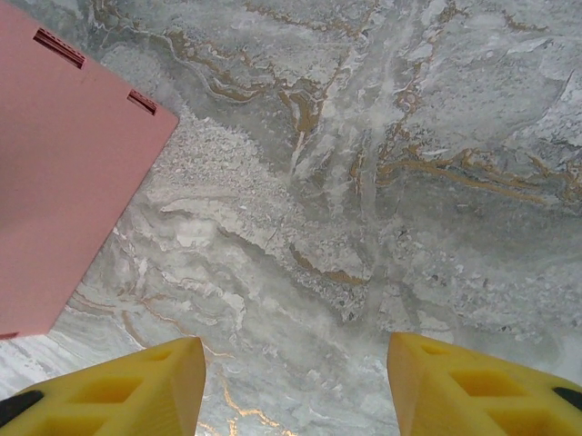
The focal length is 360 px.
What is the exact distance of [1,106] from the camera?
130mm

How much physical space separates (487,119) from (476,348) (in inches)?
3.72

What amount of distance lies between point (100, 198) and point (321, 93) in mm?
129

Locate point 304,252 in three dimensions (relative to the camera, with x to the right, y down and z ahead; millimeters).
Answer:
(6, 16, 167)

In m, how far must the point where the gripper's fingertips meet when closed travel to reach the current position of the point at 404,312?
0.071

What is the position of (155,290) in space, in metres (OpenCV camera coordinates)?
(-0.074, 0.039, 0.191)

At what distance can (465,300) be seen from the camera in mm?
141

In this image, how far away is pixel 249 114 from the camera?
19.1cm

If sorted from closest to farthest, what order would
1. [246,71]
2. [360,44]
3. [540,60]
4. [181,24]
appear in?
[540,60] < [360,44] < [246,71] < [181,24]

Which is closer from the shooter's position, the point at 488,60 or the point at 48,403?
the point at 48,403

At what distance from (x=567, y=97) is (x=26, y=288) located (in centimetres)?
26.2

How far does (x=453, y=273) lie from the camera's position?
14.4 centimetres

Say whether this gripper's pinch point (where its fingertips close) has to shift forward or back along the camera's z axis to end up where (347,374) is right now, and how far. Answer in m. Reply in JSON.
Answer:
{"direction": "forward", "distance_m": 0.058}

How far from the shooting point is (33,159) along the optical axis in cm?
14.8

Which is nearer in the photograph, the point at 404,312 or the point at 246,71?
the point at 404,312

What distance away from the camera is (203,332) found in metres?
0.177

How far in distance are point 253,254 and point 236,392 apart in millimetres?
65

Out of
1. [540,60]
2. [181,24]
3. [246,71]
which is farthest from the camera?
[181,24]

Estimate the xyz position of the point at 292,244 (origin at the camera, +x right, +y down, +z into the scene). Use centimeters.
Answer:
(0.0, 1.3, 17.0)

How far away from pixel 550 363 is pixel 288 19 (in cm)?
20.0

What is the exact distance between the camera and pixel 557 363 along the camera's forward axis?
0.127 meters

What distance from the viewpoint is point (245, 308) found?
0.172 meters

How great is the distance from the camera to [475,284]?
14.1 centimetres

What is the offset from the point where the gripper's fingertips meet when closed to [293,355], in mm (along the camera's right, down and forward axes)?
(-1, 27, 67)

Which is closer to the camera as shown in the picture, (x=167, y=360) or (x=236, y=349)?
(x=167, y=360)

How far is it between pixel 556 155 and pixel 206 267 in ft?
0.535

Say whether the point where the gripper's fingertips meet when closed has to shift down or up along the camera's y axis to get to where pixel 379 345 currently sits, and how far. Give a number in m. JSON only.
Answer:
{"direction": "down", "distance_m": 0.018}
